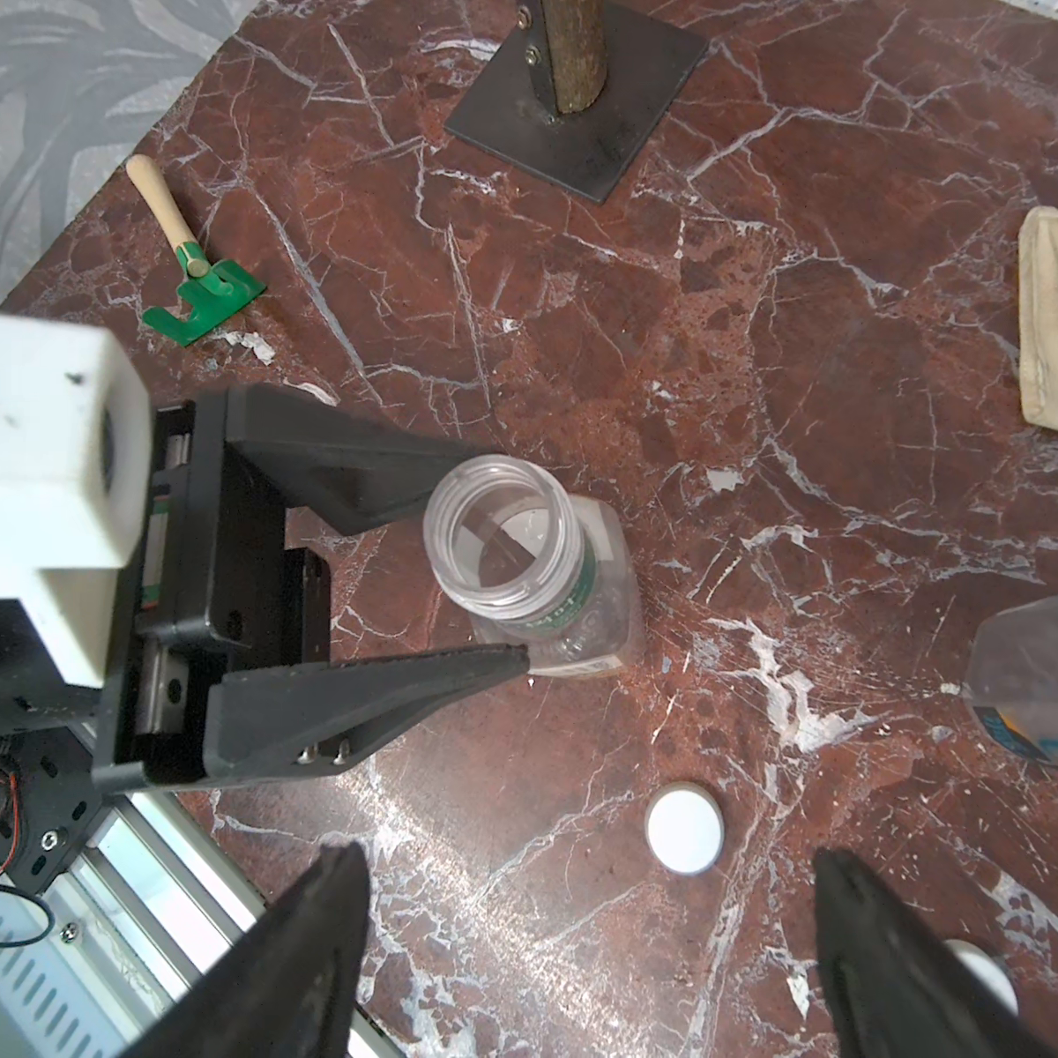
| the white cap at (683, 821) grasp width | 1.5 inches |
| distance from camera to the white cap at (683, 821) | 12.1 inches |
